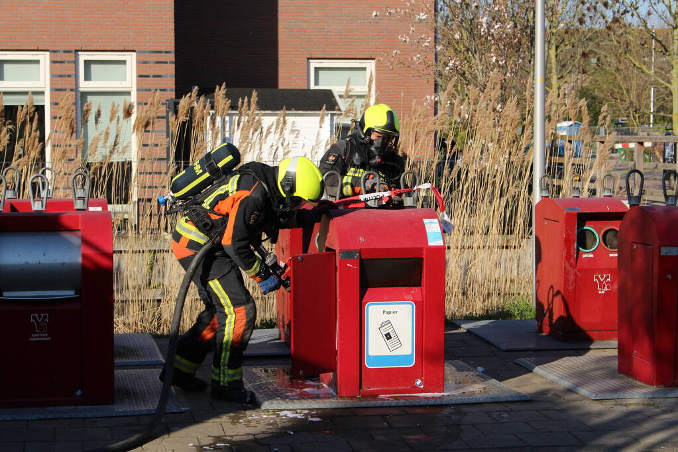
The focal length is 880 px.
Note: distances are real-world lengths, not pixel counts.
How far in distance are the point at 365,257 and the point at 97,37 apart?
12868 mm

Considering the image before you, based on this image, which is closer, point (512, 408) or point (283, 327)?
point (512, 408)

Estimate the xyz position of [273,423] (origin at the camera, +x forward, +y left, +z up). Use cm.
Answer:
(560, 42, -125)

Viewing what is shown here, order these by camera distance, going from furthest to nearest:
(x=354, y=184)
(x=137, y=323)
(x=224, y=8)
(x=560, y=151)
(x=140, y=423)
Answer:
1. (x=224, y=8)
2. (x=560, y=151)
3. (x=137, y=323)
4. (x=354, y=184)
5. (x=140, y=423)

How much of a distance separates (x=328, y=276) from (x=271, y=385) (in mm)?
988

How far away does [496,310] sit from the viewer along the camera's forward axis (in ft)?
31.7

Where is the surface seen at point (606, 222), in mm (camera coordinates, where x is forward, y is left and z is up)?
(8102, -2446, 30)

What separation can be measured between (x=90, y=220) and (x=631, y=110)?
114 feet

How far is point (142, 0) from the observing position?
57.0 feet

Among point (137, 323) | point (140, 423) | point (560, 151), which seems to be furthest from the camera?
point (560, 151)

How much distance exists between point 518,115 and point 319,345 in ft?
17.5

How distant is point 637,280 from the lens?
256 inches

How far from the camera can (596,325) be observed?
805 centimetres

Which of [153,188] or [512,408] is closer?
[512,408]

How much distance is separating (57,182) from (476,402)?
5623 millimetres

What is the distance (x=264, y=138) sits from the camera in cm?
1053

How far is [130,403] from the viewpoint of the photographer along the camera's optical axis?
5.91 m

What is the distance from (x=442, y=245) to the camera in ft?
20.0

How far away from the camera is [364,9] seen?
20.3 m

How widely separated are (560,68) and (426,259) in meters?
20.6

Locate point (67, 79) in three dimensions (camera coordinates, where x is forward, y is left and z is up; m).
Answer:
(17.27, 5.29, 2.86)

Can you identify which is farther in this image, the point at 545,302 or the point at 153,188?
the point at 153,188

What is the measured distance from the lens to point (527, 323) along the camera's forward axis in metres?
8.86
